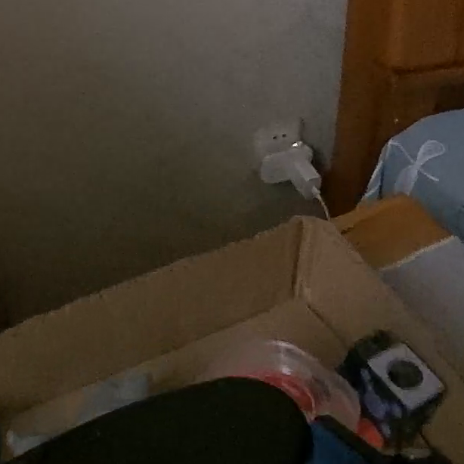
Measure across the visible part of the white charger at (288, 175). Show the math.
Actual span ~ 8.4 cm
Opposite edges: (267, 183), (315, 166)
Span in pixels = sqrt((315 - 267)**2 + (183 - 166)**2) = 51 px
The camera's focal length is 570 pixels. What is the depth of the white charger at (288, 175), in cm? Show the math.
Distance from the camera = focal length * actual span / span in pixels = 570 * 8.4 / 51 = 93.9 cm
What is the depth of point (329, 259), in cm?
29.7
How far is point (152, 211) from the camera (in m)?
0.876
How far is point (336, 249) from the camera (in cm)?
28.6
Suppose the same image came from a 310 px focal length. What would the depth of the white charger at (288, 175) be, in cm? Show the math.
Distance from the camera = focal length * actual span / span in pixels = 310 * 8.4 / 51 = 51.1 cm
